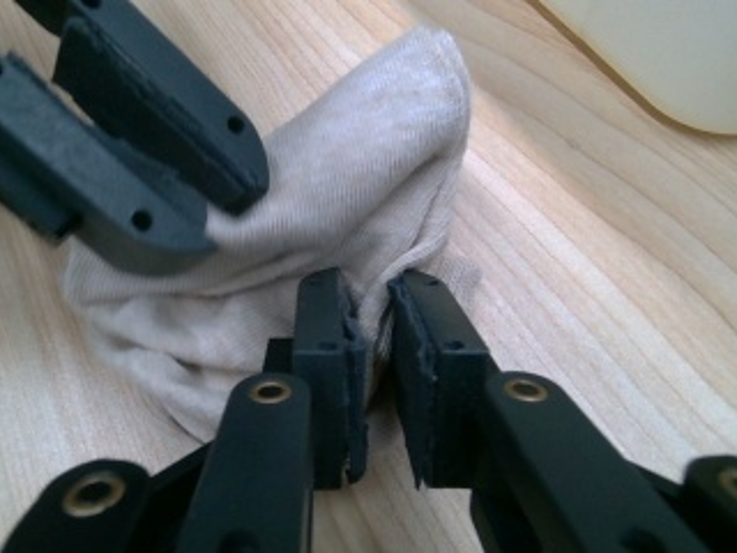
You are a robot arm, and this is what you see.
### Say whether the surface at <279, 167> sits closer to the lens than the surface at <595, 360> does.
yes

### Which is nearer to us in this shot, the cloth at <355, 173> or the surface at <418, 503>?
the cloth at <355, 173>

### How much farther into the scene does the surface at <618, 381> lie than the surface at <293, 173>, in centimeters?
3.9 centimeters

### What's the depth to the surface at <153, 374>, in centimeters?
9.4 centimeters

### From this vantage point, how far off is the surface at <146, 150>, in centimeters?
8.8 centimeters

